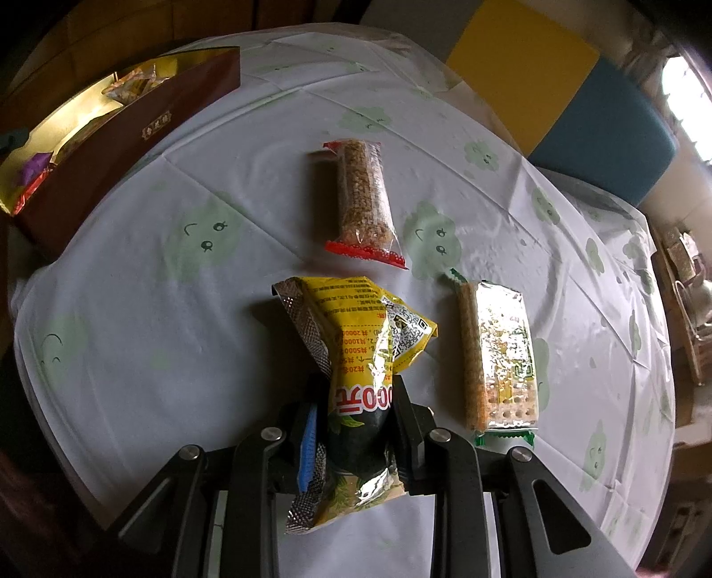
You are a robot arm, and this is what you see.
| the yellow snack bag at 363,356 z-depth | 10 centimetres |
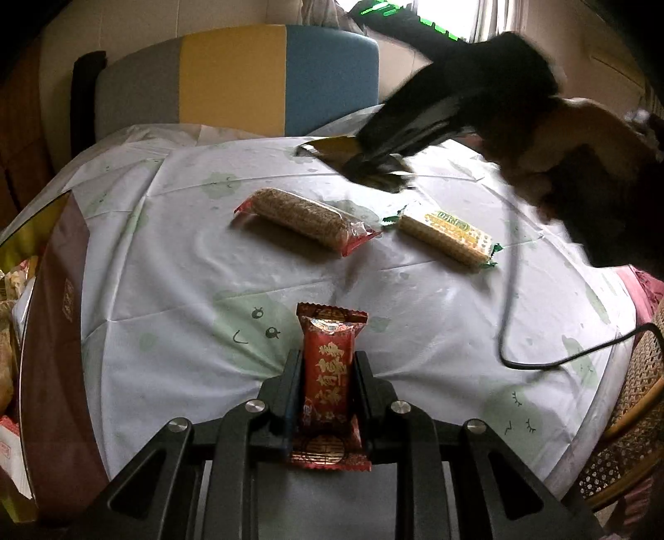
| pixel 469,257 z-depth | 19 centimetres |
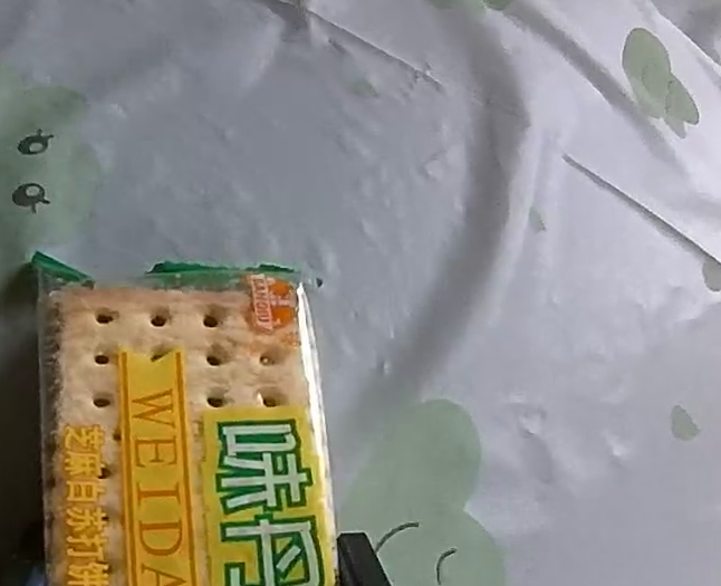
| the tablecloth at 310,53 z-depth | 19 centimetres |
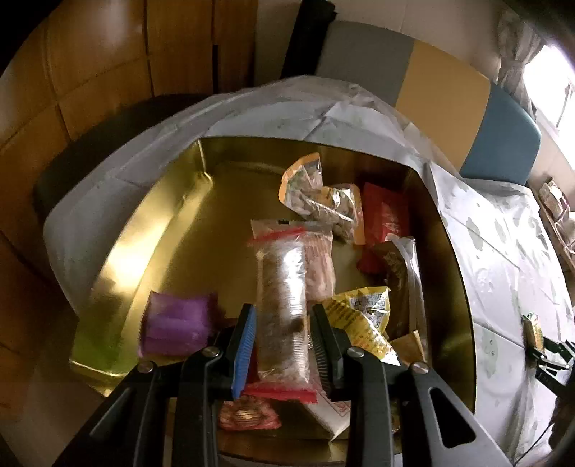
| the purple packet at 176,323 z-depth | 13 centimetres |
